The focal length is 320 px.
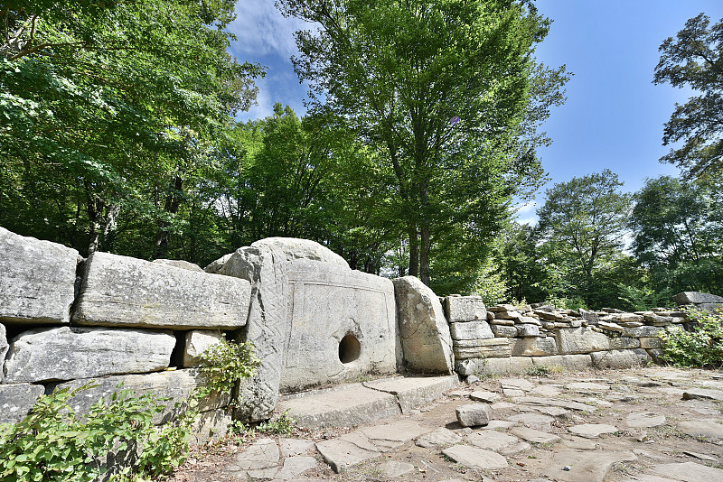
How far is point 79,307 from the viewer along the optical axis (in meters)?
2.07

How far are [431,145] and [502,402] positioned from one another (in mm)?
8114

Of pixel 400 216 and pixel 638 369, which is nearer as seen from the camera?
pixel 638 369

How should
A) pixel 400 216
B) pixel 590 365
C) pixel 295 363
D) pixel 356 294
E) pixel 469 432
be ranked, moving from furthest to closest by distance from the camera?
1. pixel 400 216
2. pixel 590 365
3. pixel 356 294
4. pixel 295 363
5. pixel 469 432

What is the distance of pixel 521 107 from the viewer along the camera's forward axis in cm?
960

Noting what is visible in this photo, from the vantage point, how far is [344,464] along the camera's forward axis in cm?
230

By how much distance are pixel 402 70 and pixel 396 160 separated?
2.56 meters

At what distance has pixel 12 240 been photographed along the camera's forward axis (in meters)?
1.85

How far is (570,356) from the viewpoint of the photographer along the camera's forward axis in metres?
6.05

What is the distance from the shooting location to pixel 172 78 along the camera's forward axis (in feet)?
21.7

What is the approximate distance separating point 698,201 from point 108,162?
1015 inches

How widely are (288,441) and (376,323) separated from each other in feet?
6.97

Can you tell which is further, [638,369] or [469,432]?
[638,369]

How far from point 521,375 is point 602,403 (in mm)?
1765

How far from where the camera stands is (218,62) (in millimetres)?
8258

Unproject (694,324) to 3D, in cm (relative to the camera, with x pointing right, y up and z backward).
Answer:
(737, -185, -700)

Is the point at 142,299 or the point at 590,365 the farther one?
the point at 590,365

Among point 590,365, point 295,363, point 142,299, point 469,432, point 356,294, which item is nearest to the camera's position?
point 142,299

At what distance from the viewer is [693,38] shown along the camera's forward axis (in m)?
13.4

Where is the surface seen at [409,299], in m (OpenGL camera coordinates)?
(0.78, -0.94, -5.12)

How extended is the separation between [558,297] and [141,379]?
19988 millimetres

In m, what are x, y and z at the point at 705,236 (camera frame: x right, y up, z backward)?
(17.65, 0.21, -16.23)

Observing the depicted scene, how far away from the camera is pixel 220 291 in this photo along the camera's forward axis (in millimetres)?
2861
